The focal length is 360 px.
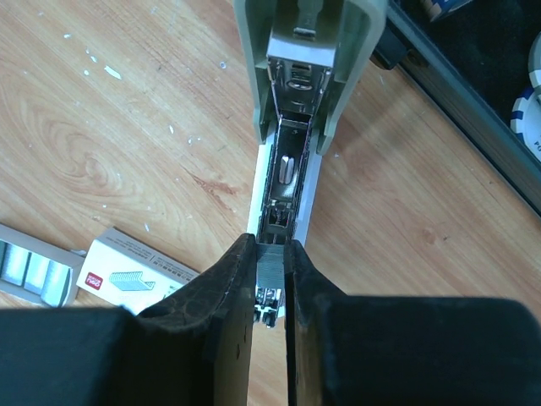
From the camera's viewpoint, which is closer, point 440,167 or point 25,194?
point 440,167

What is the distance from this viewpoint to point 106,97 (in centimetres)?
18.1

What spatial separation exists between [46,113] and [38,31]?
0.125 feet

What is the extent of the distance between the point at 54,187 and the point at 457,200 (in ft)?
0.685

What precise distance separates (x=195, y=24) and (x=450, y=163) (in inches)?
5.43

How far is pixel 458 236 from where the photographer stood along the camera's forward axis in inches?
7.16

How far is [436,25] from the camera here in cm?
12.8

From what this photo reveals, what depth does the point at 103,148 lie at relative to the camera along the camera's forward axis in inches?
7.37

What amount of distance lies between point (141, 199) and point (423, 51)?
148mm

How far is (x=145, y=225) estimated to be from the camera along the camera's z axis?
0.196 m

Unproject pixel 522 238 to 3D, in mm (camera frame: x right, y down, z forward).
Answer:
(129, 18, 179)

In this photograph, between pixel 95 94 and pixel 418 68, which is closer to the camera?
pixel 418 68

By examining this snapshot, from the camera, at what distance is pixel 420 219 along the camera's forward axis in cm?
18.2

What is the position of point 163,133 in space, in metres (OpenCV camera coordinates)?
(-0.053, -0.035, 0.182)

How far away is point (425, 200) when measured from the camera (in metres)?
0.179

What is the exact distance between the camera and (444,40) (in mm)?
130

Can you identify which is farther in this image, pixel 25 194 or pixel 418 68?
pixel 25 194

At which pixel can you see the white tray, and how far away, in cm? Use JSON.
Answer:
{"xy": [19, 264], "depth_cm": 20.1}

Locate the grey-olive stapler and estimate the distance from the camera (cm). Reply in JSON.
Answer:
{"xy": [308, 59], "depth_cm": 6.9}
